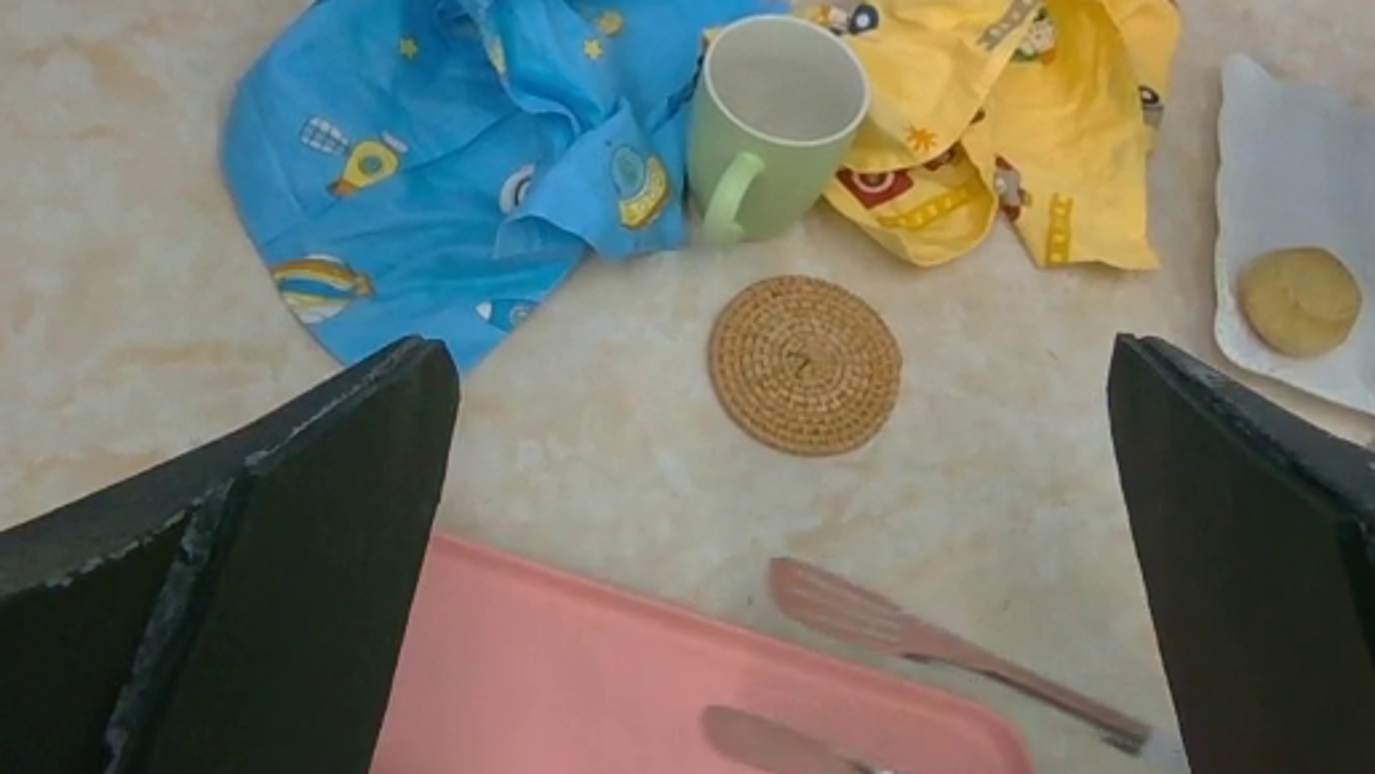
Real-world size check: is the woven coaster at [802, 337] or the round beige toy biscuit at [1296, 284] larger?
the woven coaster
which way should the round beige toy biscuit at [1296, 284] move sideways to be horizontally centered in the image? one word please.
left
Which vertical direction in the frame gets the pale green mug at [786, 81] over to the pink tray at [556, 671]?
down
